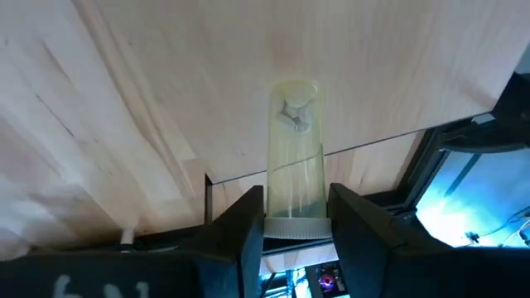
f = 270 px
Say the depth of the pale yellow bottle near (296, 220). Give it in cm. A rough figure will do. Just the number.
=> 9
